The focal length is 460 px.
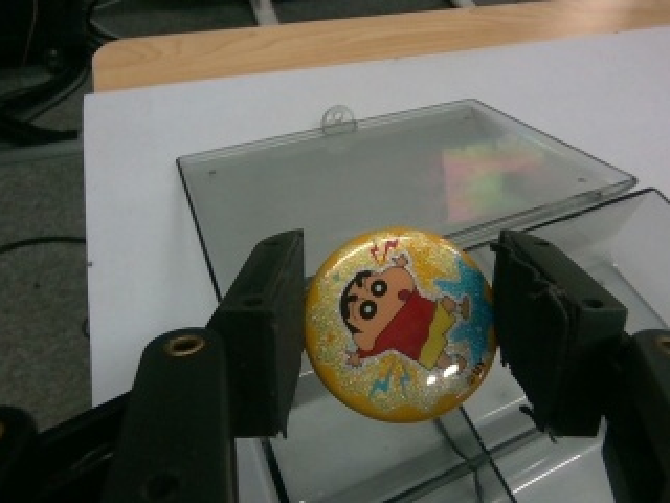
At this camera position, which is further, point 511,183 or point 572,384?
point 511,183

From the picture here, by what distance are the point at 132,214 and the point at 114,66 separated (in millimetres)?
168

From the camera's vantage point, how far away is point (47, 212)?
41.56 inches

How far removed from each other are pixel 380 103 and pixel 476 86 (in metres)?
0.071

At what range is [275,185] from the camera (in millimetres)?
236

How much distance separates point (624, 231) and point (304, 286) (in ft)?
0.581

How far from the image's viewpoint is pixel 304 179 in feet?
0.790

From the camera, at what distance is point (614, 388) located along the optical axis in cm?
6.9

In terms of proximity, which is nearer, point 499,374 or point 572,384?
point 572,384

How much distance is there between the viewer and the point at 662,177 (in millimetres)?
258

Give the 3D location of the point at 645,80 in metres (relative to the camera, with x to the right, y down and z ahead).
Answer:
(0.229, -0.126, 0.320)

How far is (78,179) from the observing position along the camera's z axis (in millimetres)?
1122

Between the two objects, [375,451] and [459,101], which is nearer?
[375,451]

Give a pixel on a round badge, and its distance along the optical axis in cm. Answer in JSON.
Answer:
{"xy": [398, 323], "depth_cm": 8.7}

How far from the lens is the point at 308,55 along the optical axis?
0.351 meters

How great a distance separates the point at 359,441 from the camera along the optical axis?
6.41 inches

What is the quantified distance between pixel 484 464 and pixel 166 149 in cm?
21.6

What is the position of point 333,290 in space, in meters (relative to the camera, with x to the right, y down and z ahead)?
(0.000, 0.008, 0.091)
